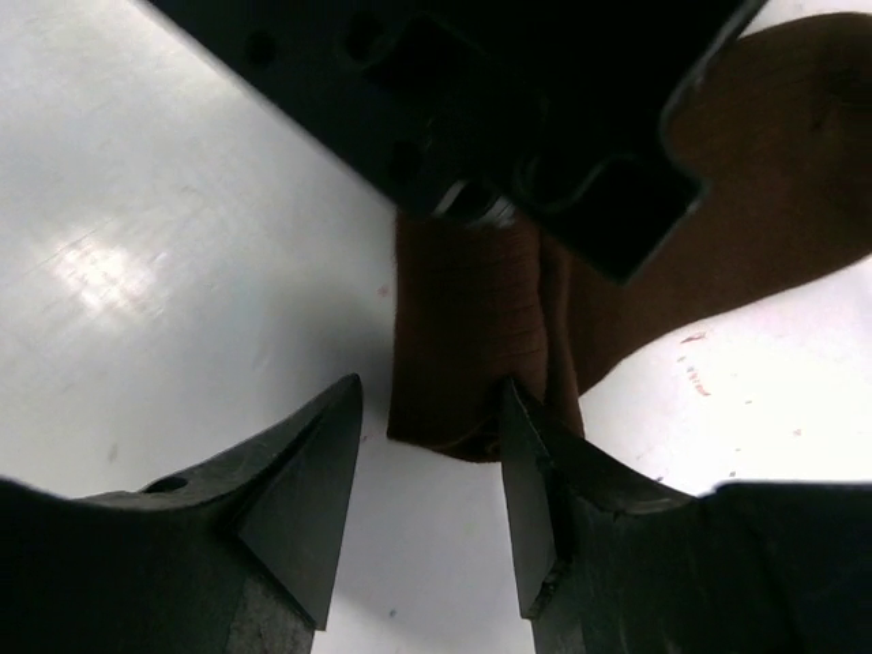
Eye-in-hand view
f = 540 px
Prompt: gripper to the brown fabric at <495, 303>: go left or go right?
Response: Hmm, right.

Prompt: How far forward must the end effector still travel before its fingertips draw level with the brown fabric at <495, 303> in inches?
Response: 0.6 in ahead.

